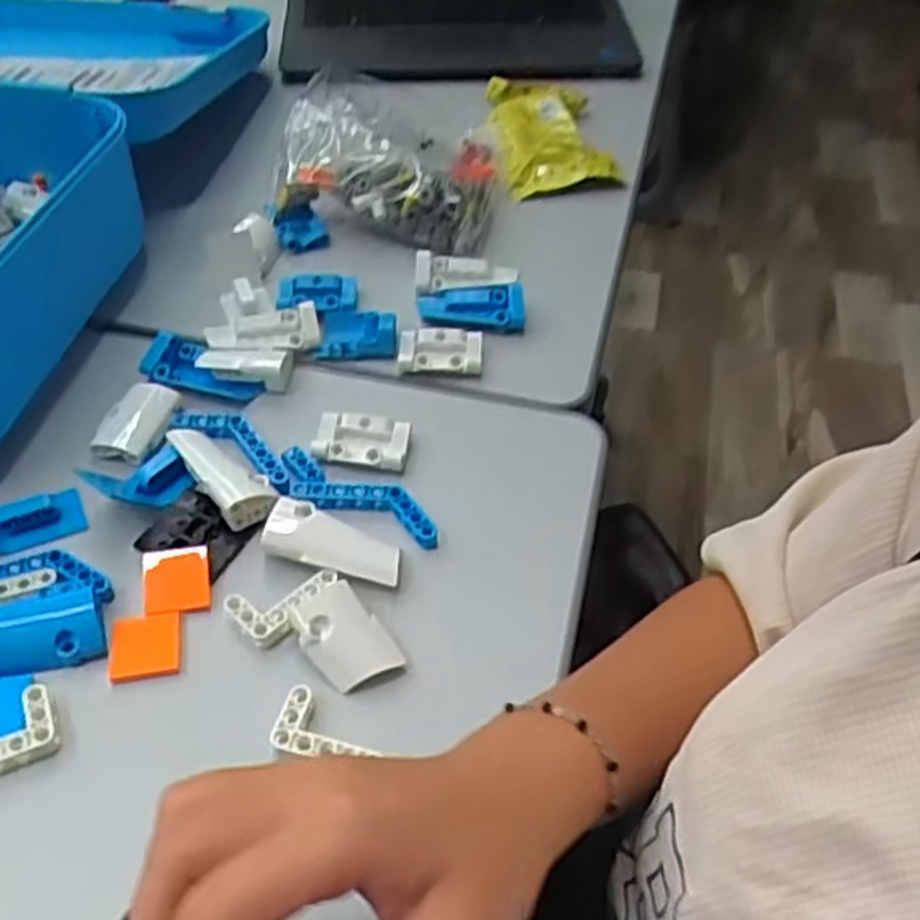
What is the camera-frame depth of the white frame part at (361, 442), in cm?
50.2
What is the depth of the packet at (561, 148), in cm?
74.5
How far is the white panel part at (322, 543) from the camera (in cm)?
44.8
